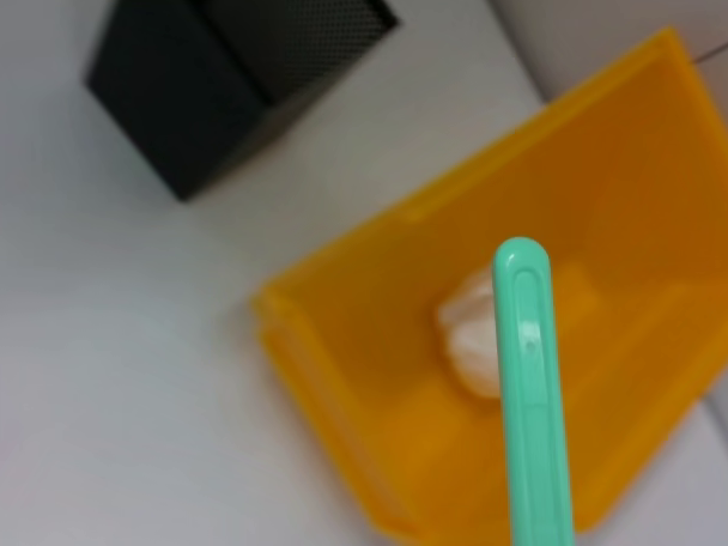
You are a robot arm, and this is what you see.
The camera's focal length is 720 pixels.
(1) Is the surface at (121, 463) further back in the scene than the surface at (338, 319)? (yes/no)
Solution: no
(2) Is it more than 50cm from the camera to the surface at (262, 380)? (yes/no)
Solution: no
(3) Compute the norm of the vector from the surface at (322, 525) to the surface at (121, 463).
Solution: 10.1cm
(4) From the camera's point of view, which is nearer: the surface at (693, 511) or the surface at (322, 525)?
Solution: the surface at (322, 525)
